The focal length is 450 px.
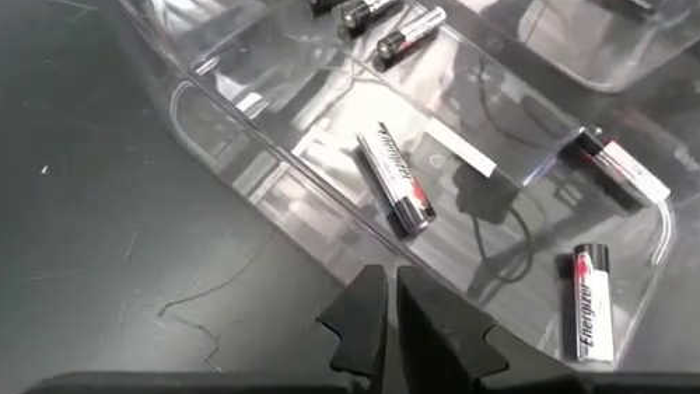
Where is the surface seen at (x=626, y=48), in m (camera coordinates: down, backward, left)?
(-0.078, -0.237, -0.145)

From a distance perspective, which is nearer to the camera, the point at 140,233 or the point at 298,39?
the point at 140,233

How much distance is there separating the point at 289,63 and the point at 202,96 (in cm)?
4.0

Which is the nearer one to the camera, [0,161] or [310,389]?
[310,389]

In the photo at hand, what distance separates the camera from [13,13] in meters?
0.197

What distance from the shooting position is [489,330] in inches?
2.79

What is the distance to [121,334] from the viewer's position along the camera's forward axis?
149mm

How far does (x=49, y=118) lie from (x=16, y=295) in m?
0.070

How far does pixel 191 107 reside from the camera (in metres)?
0.184

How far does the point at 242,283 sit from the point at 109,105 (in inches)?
3.62

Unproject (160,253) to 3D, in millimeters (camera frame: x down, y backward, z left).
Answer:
(20, -160, 67)

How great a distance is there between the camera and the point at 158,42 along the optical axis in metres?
0.195

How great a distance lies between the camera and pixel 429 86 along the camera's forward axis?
0.203 meters

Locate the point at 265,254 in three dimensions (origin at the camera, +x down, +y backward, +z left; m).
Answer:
(0.021, -0.164, 0.031)

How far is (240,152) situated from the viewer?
179 mm

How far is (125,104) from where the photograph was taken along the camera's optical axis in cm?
18.2

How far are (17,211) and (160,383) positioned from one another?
0.547 feet

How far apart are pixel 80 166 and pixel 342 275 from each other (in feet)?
0.355

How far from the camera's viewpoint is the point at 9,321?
14.9 centimetres

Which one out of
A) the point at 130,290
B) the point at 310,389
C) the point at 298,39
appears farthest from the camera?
the point at 298,39

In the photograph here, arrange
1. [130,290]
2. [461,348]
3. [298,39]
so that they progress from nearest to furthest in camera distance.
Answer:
[461,348], [130,290], [298,39]

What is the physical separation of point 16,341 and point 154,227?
2.22 inches
